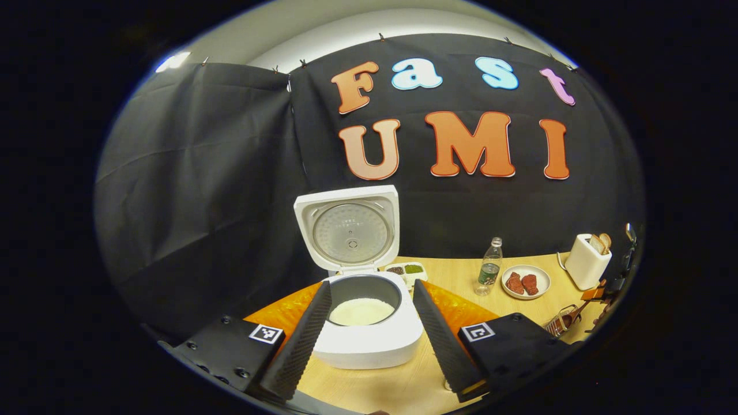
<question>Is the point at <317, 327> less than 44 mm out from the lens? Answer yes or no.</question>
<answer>no</answer>
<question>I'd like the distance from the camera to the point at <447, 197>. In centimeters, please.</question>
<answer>70 cm</answer>
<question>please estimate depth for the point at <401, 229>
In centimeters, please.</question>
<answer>86 cm</answer>
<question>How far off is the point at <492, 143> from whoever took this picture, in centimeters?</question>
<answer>53 cm</answer>
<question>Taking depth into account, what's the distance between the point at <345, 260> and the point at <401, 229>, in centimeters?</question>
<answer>43 cm</answer>
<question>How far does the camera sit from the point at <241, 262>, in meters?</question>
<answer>0.64 m</answer>
